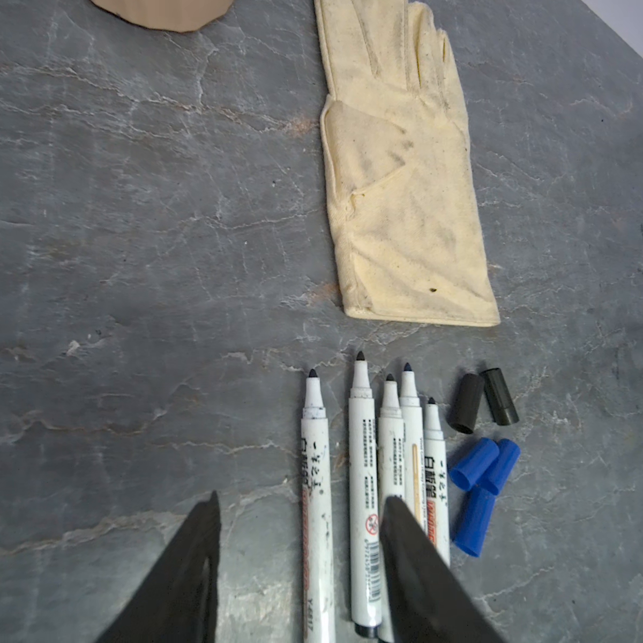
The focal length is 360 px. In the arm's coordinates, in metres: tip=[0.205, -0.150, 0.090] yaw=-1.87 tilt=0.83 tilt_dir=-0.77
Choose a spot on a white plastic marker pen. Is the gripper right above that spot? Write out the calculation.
White plastic marker pen: at (319, 570)
Spot straight below the gripper: (209, 480)
Gap right in the picture ≈ 0.049 m
Gap up in the picture ≈ -0.038 m
Picture right, in the arm's axes = (cos(yaw), sin(yaw)) = (cos(-1.87), sin(-1.87)) = (-0.295, -0.956)
Picture up, in the arm's axes = (-sin(yaw), cos(yaw)) = (0.956, -0.295)
Move = gap right · picture right + gap up · picture up = 0.049 · (-0.295, -0.956) + (-0.038) · (0.956, -0.295) = (-0.051, -0.036) m
Target = tip + move = (0.205, -0.150) + (-0.051, -0.036) = (0.154, -0.186) m
Distance to move = √((-0.051)² + (-0.036)²) = 0.062 m
Lined up (within 0.02 m)? 0.062 ≥ 0.02, so no
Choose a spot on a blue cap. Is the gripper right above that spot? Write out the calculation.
Blue cap: at (469, 470)
Spot straight below the gripper: (209, 480)
Gap right in the picture ≈ 0.150 m
Gap up in the picture ≈ -0.004 m
Picture right, in the arm's axes = (cos(yaw), sin(yaw)) = (cos(-1.87), sin(-1.87)) = (-0.295, -0.956)
Picture up, in the arm's axes = (-sin(yaw), cos(yaw)) = (0.956, -0.295)
Move = gap right · picture right + gap up · picture up = 0.150 · (-0.295, -0.956) + (-0.004) · (0.956, -0.295) = (-0.048, -0.142) m
Target = tip + move = (0.205, -0.150) + (-0.048, -0.142) = (0.157, -0.292) m
Distance to move = √((-0.048)² + (-0.142)²) = 0.150 m
Lined up (within 0.02 m)? 0.150 ≥ 0.02, so no
